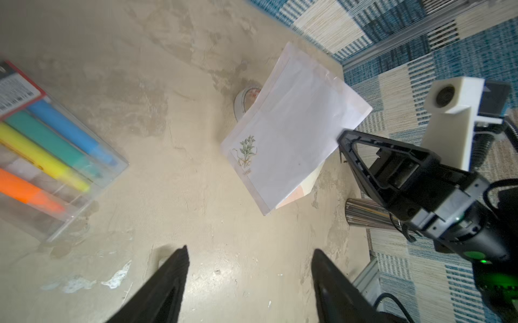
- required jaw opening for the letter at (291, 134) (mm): 110
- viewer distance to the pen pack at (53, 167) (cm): 17.9
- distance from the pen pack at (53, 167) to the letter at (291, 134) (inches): 9.8
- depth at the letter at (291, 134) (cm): 21.1
